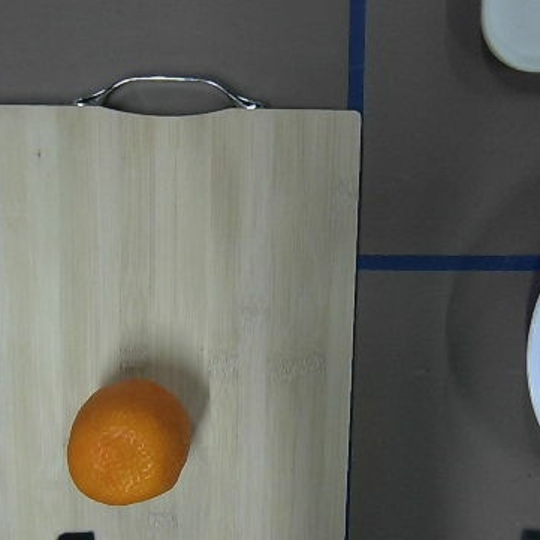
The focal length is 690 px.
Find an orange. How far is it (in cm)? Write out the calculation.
Pixel: (130, 442)
Endpoints: (118, 505), (141, 379)
Span in pixels = √((141 - 118)² + (505 - 379)²) = 128 px
Real span ≈ 7.5 cm
Depth = focal length · real span / span in pixels = 690 · 7.5 / 128 = 40.4 cm
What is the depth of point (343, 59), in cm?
42.6
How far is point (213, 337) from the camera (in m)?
0.448
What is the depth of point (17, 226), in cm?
43.7
